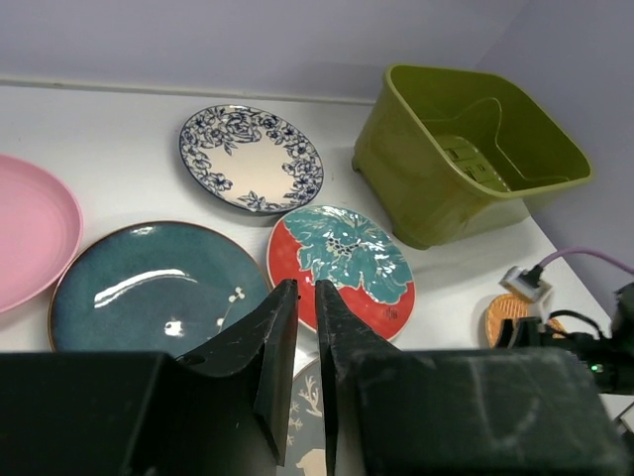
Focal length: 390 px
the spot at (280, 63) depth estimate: 68.8 centimeters
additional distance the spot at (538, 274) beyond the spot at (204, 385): 39.1 centimeters
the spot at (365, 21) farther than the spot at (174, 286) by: 24.7 centimeters
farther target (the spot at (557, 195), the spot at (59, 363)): the spot at (557, 195)
